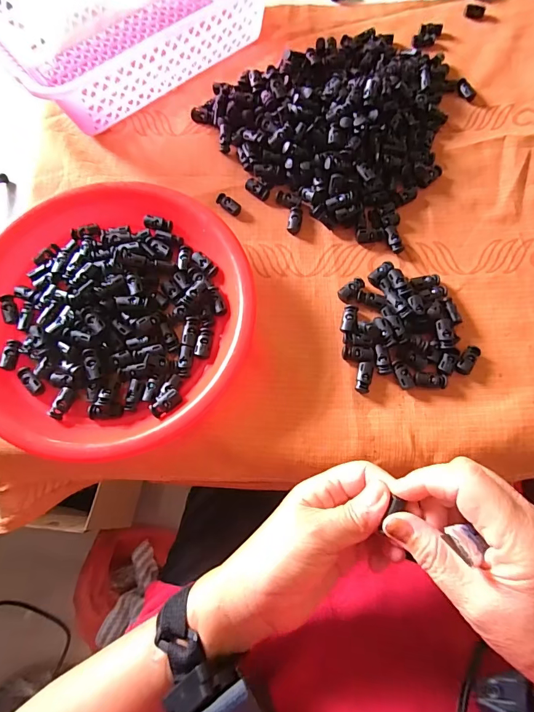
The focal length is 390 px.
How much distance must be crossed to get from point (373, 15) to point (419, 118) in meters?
0.19

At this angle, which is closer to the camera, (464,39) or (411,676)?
(411,676)

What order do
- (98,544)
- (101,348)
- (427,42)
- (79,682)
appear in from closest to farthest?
(79,682) < (101,348) < (427,42) < (98,544)

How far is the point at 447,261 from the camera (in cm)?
39.2

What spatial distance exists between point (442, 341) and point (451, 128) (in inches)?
10.27

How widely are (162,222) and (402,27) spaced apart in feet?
1.32

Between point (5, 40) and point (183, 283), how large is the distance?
1.295 ft

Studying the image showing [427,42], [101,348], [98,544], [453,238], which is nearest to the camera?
[101,348]

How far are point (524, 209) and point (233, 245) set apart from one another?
0.31 m

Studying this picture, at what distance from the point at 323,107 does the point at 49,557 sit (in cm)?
117.7

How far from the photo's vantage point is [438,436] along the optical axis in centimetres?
33.8

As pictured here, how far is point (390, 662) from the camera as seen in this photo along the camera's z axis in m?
0.28

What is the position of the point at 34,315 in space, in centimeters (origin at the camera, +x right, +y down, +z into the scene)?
(-21.2, -3.7, 35.5)

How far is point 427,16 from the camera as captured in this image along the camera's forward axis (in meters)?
0.49

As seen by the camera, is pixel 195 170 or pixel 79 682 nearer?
pixel 79 682

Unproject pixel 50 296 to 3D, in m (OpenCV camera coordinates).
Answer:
(-0.200, -0.055, 0.360)

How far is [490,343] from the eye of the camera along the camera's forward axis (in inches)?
14.34

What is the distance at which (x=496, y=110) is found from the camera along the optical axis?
0.45 metres

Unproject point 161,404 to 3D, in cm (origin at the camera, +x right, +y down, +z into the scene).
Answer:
(-8.7, 4.0, 32.1)

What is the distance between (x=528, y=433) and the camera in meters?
0.34

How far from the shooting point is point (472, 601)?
208 millimetres

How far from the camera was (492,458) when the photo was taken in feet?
1.10

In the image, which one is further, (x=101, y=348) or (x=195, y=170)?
(x=195, y=170)
